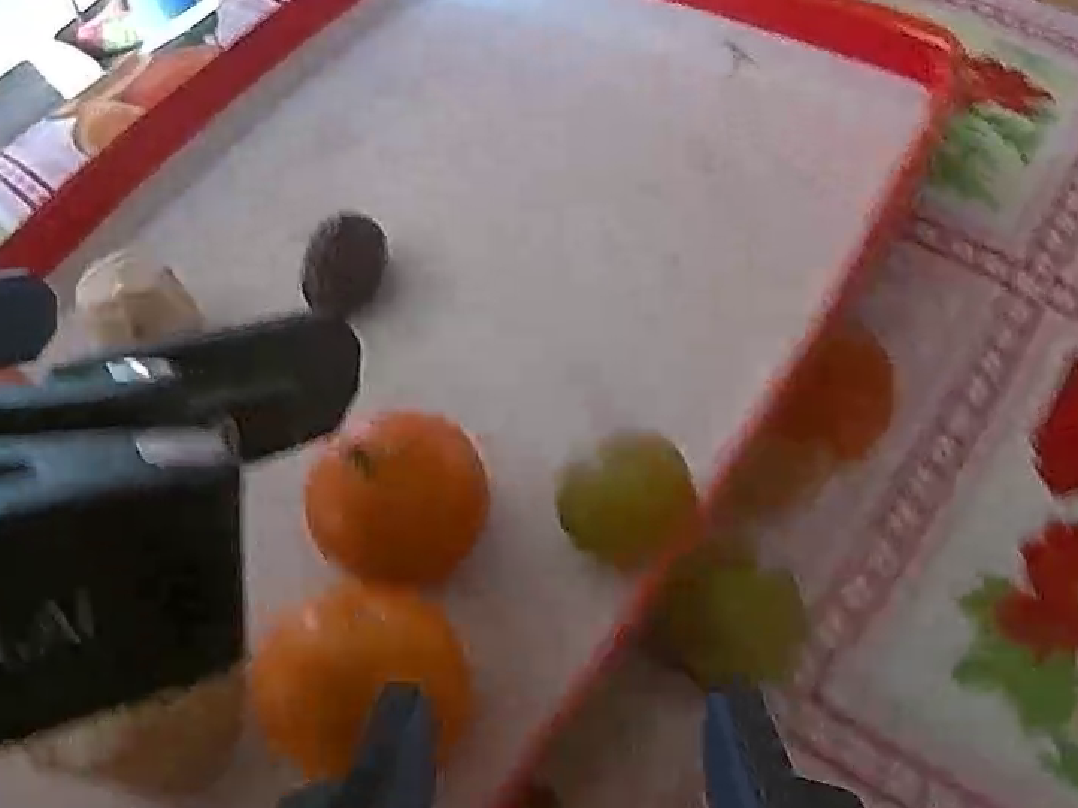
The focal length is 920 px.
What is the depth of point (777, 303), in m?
0.202
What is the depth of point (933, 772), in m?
0.146
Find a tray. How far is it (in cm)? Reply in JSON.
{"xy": [627, 168], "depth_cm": 23.3}
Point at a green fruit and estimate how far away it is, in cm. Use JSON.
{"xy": [627, 498], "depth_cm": 16.2}
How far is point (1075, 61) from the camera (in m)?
0.244
